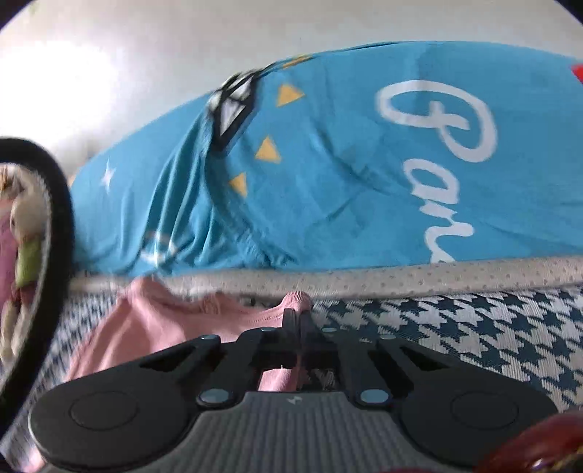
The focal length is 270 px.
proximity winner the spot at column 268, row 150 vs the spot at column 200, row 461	spot at column 200, row 461
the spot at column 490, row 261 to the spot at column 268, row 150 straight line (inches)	7.2
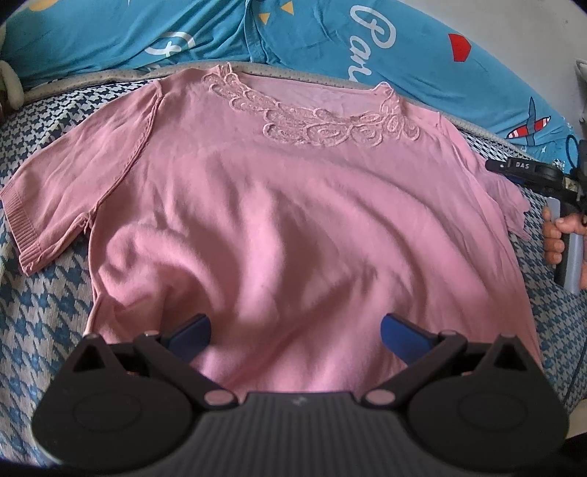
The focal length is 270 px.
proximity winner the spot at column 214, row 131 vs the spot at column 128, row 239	spot at column 128, row 239
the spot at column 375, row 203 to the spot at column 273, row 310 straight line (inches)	5.2
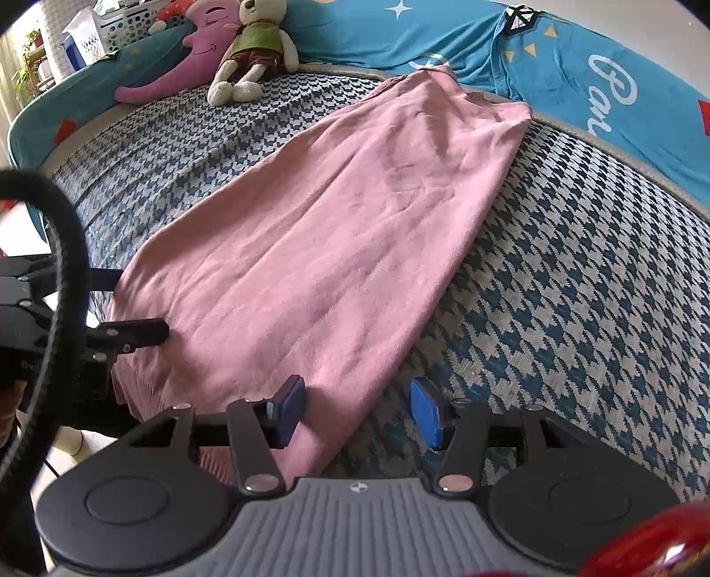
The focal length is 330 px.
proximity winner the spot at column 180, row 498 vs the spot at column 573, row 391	spot at column 180, row 498
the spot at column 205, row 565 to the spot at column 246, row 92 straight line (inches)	21.7
